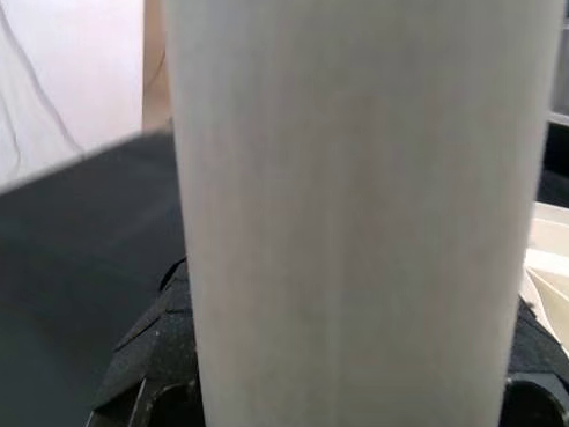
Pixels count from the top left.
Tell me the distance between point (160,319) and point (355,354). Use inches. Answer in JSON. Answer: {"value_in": 1.4}
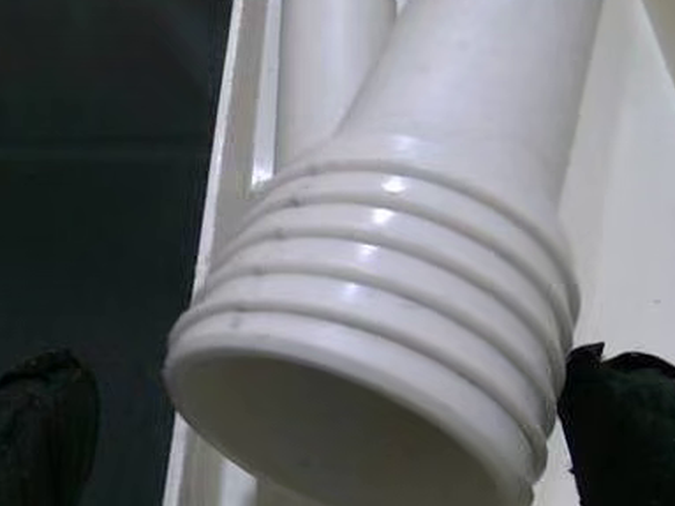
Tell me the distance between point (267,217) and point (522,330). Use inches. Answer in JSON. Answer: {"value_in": 1.2}
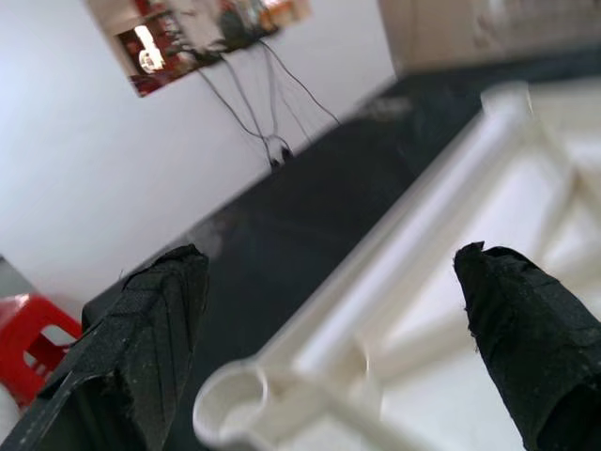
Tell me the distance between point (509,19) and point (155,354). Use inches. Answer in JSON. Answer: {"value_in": 45.6}
